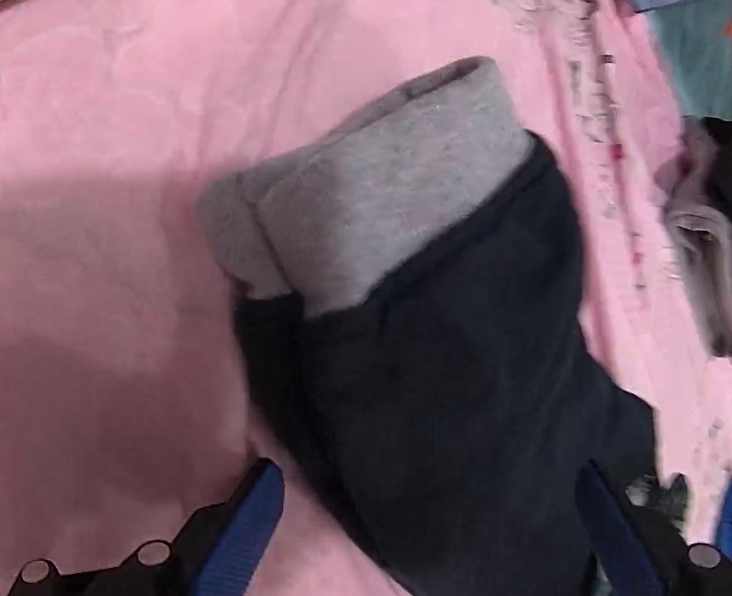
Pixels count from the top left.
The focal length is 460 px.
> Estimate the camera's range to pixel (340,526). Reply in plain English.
Pixel (340,526) has a depth from the camera of 11.8 cm.
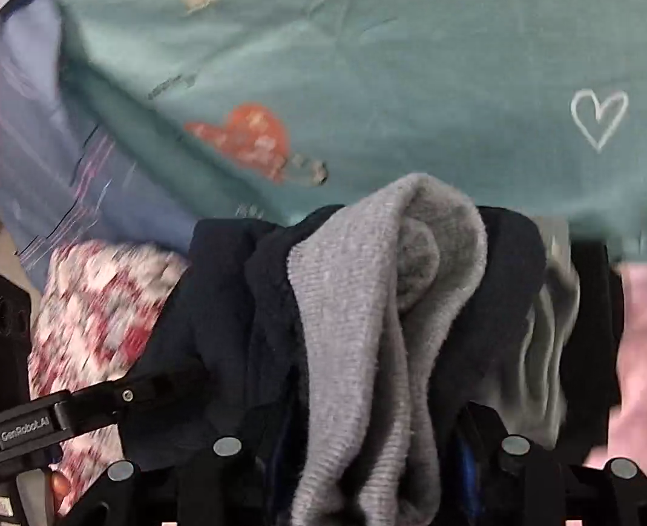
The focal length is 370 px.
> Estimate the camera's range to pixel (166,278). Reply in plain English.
Pixel (166,278) has a depth from the camera of 48.4 cm.
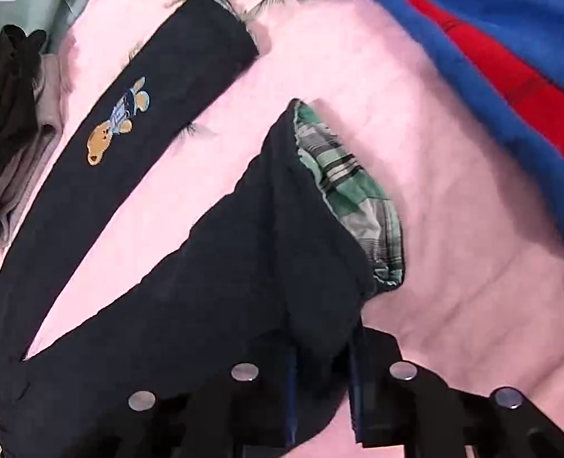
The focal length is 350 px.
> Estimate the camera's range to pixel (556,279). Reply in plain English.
Pixel (556,279) has a depth from the camera of 8.5 cm.
